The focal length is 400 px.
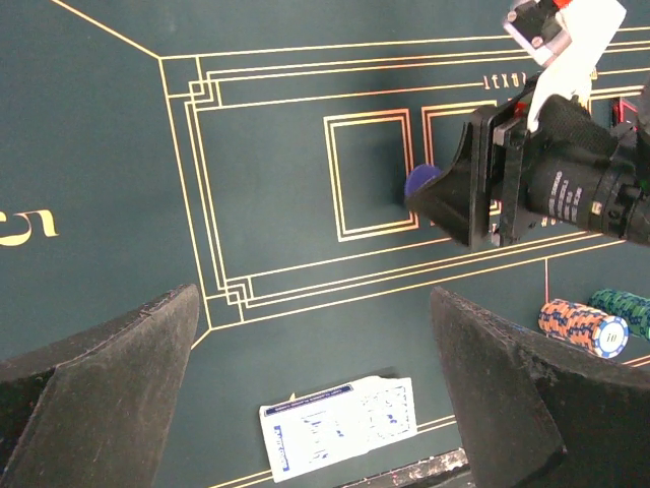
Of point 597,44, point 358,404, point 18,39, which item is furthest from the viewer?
point 358,404

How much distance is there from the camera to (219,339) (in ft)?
1.125

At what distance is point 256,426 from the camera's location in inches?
14.33

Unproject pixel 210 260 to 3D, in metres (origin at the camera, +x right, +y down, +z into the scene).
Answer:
(-0.089, 0.011, 0.331)

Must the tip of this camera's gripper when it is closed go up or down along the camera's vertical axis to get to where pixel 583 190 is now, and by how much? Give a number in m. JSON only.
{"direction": "up", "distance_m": 0.050}

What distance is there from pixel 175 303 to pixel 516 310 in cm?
38.8

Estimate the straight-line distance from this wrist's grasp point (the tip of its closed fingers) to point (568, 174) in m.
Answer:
0.178

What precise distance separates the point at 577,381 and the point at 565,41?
0.206 meters

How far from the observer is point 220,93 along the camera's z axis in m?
0.313

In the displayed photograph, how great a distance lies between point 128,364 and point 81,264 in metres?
0.250

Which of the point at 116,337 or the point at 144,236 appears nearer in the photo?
the point at 116,337

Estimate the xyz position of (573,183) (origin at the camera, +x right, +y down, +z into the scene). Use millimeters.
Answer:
(147, -37, 226)

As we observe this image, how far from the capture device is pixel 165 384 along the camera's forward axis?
120 mm

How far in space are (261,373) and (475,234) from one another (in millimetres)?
217

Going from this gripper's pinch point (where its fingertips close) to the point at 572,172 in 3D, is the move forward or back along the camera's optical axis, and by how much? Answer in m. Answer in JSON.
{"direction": "forward", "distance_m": 0.077}

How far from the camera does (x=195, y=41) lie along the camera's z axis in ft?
0.992

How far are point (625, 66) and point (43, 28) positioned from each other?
525 millimetres

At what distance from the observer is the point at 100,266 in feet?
1.019

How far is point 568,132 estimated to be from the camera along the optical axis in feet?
0.766

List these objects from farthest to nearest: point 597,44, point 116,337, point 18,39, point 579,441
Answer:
point 18,39
point 597,44
point 116,337
point 579,441

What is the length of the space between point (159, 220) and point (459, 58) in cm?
29.8

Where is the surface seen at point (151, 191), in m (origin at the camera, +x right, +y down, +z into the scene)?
(-0.130, -0.044, 0.311)

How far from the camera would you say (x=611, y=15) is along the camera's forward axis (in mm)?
206

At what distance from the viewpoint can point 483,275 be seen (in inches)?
15.73

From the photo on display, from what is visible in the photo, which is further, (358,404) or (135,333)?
(358,404)

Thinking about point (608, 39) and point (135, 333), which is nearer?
point (135, 333)

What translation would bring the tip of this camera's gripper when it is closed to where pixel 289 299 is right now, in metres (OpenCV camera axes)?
(-0.023, 0.028, 0.204)
